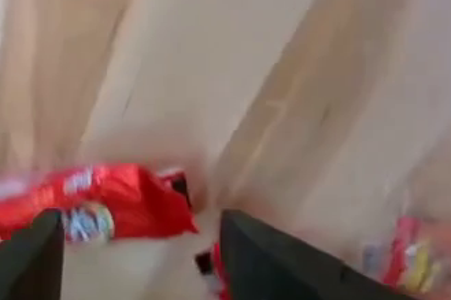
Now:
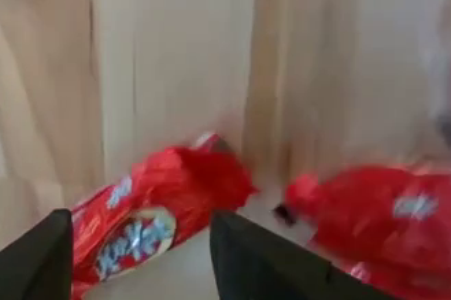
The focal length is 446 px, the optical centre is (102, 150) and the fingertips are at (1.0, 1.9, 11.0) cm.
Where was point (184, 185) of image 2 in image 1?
[134, 201]
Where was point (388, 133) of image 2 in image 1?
[327, 236]
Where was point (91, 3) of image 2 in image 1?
[126, 2]
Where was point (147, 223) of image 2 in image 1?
[90, 217]
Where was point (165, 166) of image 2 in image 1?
[124, 180]
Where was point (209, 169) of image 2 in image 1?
[160, 198]
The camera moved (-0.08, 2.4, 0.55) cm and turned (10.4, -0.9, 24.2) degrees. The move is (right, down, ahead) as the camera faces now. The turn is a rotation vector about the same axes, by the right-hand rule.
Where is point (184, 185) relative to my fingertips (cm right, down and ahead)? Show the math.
Match in image 1: (134, 201)
Lens distortion: small
Without the rotation = (134, 201) rotated by (-10.4, 0.9, -24.2) degrees = (178, 263)
Parallax in y = 263 − 185 = 78 px
Pixels from centre = 263 − 150 = 113 px
Depth = (focal length × move down − pixels from centre × move ahead) / parallax = (446 × 2.4 − 113 × 0.55) / 78 = (1070.4 − 62.15) / 78 = 1008.25 / 78 = 12.9 cm
Right of the camera = (x − centre x) × depth / focal length = (184 − 102) × 12.9 / 446 = 2.4 cm
Down from the camera = (y − centre y) × depth / focal length = (185 − 150) × 12.9 / 446 = 1.0 cm
Offset = (right, down, depth) − fingertips = (2.4, 1.0, 12.9) − (1.0, 1.9, 11.0) = (1.4, -0.9, 1.9) cm
Would the fingertips close on that exact spot? no
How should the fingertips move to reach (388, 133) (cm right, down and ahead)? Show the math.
Match in image 1: (327, 236)
Lens distortion: small
Without the rotation = (327, 236) rotated by (-10.4, 0.9, -24.2) degrees = (377, 214)
Parallax in y = 214 − 133 = 81 px
Pixels from centre = 214 − 150 = 64 px
Depth = (focal length × move down − pixels from centre × move ahead) / parallax = (446 × 2.4 − 64 × 0.55) / 81 = (1070.4 − 35.2) / 81 = 1035.2 / 81 = 12.8 cm
Right of the camera = (x − centre x) × depth / focal length = (388 − 102) × 12.8 / 446 = 8.2 cm
Down from the camera = (y − centre y) × depth / focal length = (133 − 150) × 12.8 / 446 = -0.5 cm
Offset = (right, down, depth) − fingertips = (8.2, -0.5, 12.8) − (1.0, 1.9, 11.0) = (7.2, -2.4, 1.8) cm
Would the fingertips close on that exact spot? no
